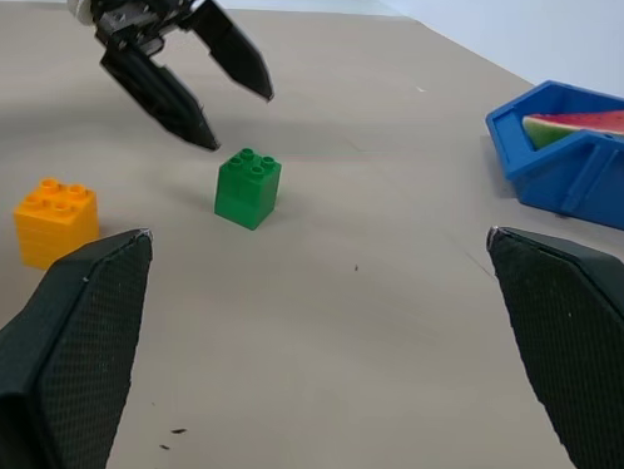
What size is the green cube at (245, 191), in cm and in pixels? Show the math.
Actual span ≈ 4.6 cm
Endpoints: (240, 225), (253, 151)
Span in the image = √((253 - 240)² + (225 - 151)²) = 75 px
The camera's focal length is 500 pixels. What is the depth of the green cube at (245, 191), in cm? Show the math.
Distance from the camera = focal length · actual span / span in the image = 500 · 4.6 / 75 = 30.7 cm
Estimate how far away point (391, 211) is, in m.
0.355
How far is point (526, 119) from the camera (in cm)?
41.9
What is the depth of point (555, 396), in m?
0.079
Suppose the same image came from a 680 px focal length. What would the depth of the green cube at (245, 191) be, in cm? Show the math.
Distance from the camera = focal length · actual span / span in the image = 680 · 4.6 / 75 = 41.7 cm
